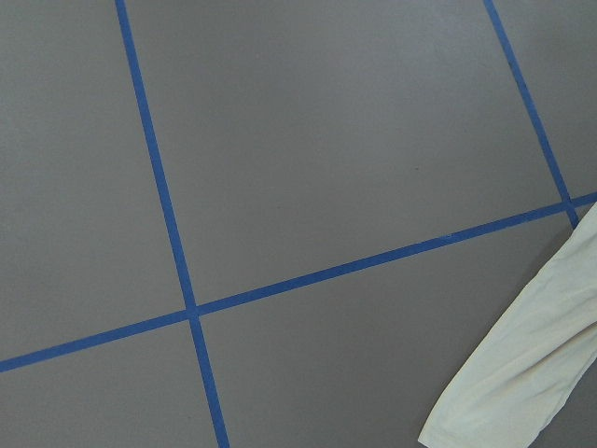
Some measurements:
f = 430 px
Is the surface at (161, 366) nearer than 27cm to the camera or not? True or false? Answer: False.
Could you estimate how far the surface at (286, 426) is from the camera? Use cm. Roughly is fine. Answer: 40
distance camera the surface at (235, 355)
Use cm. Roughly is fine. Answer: 41
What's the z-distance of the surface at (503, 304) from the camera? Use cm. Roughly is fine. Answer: 43
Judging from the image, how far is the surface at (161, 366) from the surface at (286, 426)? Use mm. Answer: 129
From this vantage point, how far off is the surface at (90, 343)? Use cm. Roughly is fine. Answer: 41
